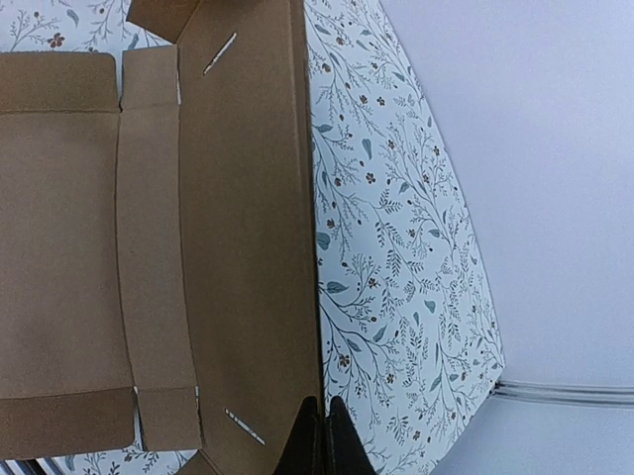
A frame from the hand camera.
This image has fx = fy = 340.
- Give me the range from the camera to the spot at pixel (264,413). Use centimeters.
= 15.9
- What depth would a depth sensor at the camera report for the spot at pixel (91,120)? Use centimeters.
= 24.0
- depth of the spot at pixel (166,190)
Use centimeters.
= 27.1
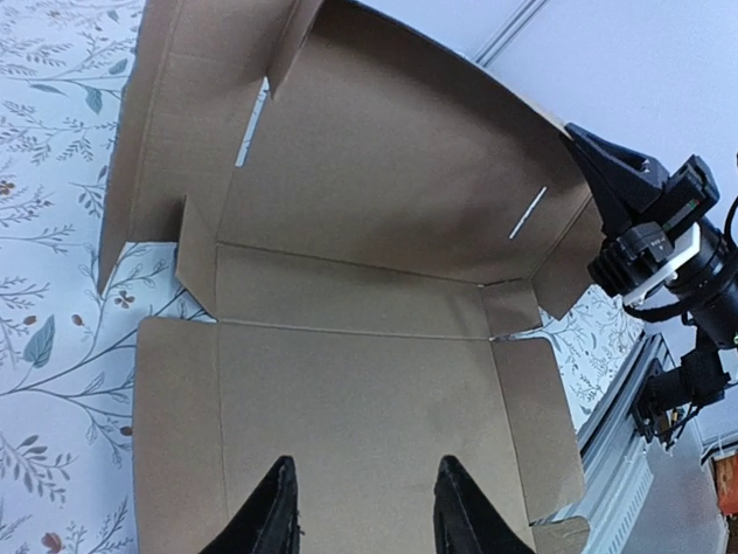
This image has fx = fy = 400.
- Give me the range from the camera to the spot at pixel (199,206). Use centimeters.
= 23.5
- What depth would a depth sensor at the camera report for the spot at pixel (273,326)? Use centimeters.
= 25.9
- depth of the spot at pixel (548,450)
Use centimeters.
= 30.7
